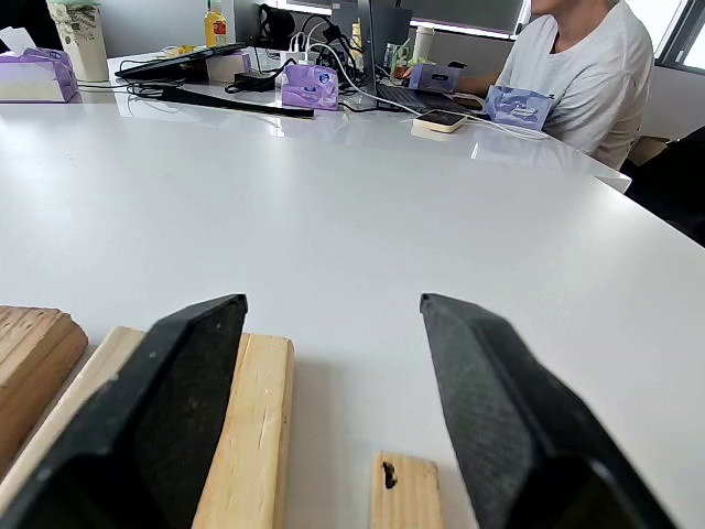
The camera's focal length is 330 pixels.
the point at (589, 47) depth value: 78 cm
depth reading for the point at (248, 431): 12 cm
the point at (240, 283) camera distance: 21 cm
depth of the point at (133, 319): 18 cm
